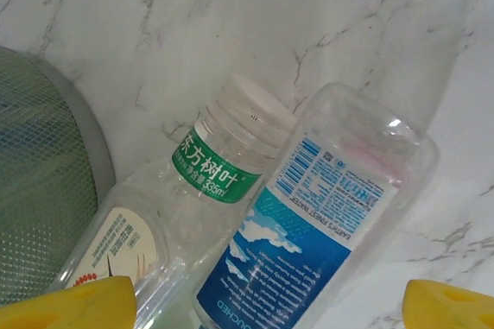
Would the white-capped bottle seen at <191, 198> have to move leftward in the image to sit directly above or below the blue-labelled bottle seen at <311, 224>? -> no
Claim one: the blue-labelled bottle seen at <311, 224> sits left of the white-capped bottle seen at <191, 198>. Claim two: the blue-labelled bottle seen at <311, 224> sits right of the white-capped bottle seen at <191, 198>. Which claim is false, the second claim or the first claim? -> the first claim
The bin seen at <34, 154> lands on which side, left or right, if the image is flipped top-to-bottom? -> left
